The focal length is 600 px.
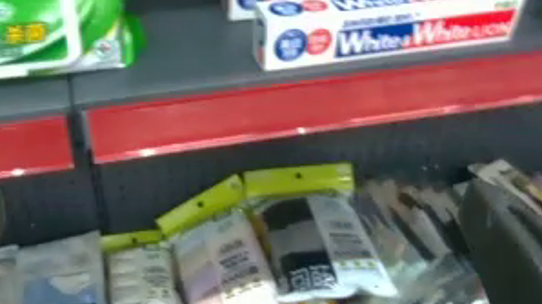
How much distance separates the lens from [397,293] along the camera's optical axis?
712 mm

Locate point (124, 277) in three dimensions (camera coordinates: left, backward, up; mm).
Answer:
(194, -760, -166)

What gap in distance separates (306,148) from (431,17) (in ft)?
1.380

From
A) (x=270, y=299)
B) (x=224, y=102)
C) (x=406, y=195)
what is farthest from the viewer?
(x=406, y=195)

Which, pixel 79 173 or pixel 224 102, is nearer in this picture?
pixel 224 102

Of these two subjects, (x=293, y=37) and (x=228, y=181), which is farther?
(x=228, y=181)

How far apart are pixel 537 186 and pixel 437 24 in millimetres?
587

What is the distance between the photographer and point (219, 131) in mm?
455

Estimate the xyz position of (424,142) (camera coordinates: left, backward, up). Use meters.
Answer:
(-0.226, -0.955, 0.010)

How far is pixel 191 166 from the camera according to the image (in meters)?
0.844

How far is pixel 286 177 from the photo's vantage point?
0.858m

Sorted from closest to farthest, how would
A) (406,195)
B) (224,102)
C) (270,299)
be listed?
(224,102)
(270,299)
(406,195)

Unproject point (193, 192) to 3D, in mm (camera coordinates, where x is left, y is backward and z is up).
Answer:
(115, -868, -59)

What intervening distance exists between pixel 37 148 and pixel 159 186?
426mm

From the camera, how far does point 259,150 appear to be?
0.864 m

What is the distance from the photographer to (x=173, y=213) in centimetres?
83.8

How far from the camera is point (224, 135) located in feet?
1.497

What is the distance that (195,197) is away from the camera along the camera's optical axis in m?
0.849

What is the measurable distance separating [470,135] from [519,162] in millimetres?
123

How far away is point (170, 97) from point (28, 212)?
0.462m

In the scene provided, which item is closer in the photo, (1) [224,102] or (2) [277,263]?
(1) [224,102]

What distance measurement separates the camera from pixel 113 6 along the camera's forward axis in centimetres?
43.9

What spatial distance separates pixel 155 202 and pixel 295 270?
253mm
